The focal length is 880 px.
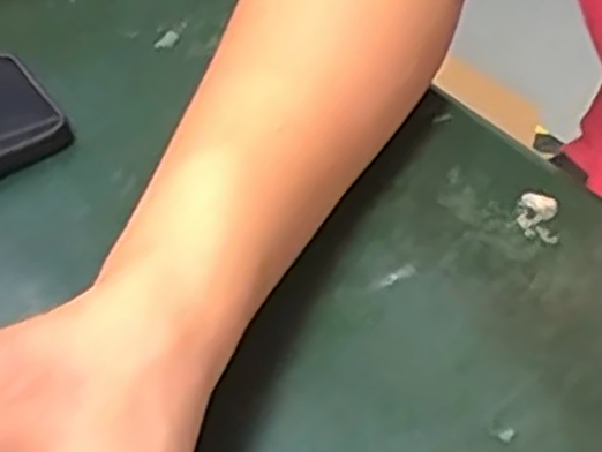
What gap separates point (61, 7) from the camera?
1.527ft

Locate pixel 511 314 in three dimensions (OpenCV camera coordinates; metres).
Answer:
(0.070, 0.029, 0.301)

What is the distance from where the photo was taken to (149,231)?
27.7 cm

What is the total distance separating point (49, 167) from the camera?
37.7 centimetres

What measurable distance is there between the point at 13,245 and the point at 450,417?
18.2 cm

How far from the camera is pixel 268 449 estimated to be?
272mm

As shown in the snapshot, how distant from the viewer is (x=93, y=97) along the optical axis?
1.343 ft

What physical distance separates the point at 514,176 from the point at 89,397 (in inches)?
7.82

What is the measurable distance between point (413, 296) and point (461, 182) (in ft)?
0.20

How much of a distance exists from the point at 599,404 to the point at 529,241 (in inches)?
2.77

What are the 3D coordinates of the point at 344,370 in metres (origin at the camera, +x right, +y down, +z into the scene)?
(0.014, 0.047, 0.291)

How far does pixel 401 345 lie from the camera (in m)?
0.30

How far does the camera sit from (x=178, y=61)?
0.42 meters

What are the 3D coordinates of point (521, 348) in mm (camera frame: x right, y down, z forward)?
(71, 39, 291)

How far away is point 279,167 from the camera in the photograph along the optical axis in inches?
11.38

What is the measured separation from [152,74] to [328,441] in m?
0.21

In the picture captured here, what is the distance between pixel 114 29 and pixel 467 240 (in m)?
0.23

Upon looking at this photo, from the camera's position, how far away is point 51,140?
0.38m
